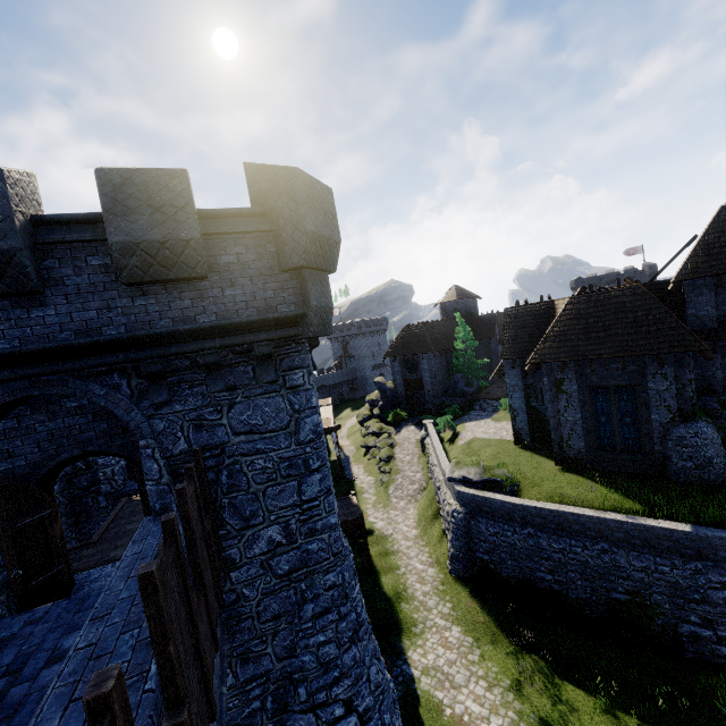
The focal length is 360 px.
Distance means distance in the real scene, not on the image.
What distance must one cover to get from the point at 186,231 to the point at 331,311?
3.16m

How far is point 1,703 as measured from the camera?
4457 mm

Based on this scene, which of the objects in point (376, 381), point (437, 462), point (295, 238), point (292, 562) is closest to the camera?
point (295, 238)

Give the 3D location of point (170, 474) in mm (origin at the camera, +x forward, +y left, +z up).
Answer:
(7004, 3710, -2156)

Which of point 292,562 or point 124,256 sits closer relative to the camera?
point 124,256

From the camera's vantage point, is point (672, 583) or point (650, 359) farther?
point (650, 359)

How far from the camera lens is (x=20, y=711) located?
4.29 metres

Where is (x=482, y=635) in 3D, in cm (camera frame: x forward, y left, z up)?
(1570, -518, -1180)

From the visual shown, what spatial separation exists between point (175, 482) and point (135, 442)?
58.6 inches

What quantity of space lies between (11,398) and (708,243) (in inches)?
1016

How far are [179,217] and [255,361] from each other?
2932mm

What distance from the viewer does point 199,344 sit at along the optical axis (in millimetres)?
6789

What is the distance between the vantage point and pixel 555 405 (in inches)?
768

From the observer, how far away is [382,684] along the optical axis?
8500mm

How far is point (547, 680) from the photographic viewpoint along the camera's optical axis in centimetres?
1351

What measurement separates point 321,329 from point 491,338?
43.9 meters

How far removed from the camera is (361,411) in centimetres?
4834

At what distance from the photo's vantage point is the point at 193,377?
281 inches

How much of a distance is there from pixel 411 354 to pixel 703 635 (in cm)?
3172

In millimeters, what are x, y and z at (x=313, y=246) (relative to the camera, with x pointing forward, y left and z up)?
(7137, 970, 2286)

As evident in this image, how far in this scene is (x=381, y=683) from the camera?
27.9 feet

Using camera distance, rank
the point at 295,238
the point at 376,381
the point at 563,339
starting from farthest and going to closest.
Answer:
the point at 376,381 → the point at 563,339 → the point at 295,238

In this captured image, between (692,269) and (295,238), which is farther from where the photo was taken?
(692,269)
